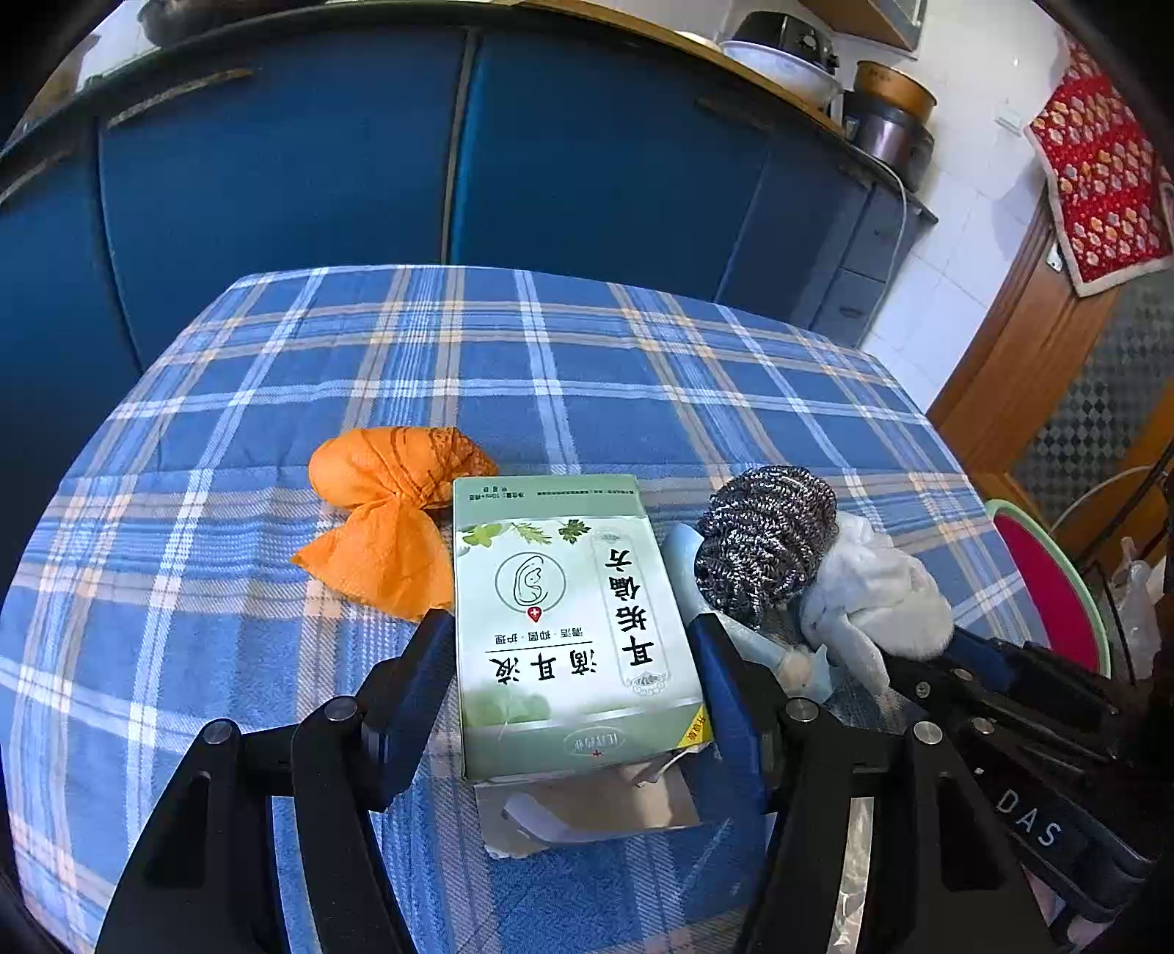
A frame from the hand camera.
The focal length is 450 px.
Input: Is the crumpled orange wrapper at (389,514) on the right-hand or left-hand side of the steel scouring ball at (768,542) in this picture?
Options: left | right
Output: left
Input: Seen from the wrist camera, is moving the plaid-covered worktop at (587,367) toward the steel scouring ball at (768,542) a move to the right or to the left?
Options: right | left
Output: right
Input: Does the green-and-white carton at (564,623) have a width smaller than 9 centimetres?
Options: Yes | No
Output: Yes
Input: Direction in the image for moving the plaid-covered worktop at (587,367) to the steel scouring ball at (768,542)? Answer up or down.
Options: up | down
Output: down
